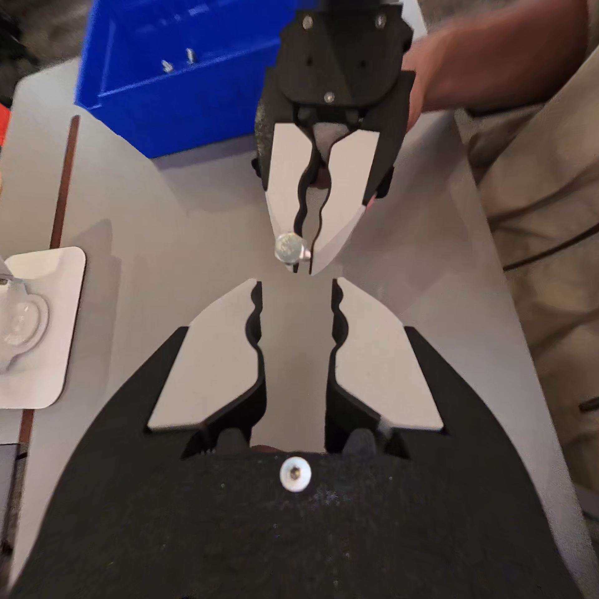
Which one's nearer, point <242, 388> or the blue bin @ <181, 81>? point <242, 388>
which of point <425, 98> and point <538, 239> does the camera see from farther away point <538, 239>
Could you estimate how far point <516, 323> is from the camera? 24.1 cm
camera distance: point <559, 267> less than point <234, 217>? (Y/N) Y
